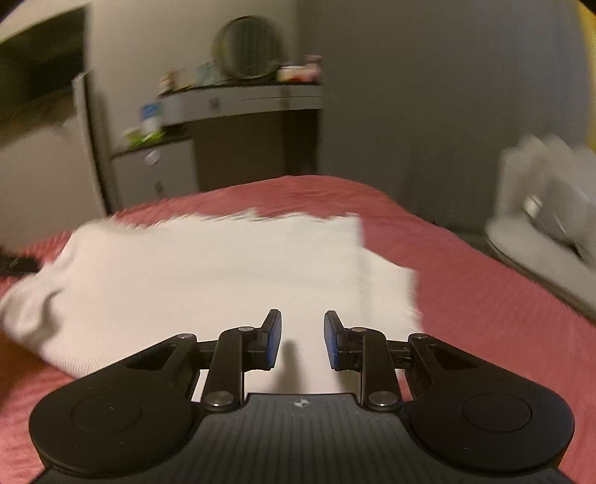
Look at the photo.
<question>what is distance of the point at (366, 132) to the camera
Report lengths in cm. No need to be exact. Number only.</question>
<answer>115</answer>
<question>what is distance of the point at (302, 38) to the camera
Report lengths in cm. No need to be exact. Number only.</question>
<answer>128</answer>
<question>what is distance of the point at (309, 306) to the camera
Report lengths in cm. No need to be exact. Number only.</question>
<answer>23</answer>
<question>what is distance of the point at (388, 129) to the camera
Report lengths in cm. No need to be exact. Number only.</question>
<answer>104</answer>
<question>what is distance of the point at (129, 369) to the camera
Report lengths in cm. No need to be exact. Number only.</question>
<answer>6</answer>
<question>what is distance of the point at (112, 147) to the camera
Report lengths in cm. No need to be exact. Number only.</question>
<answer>116</answer>
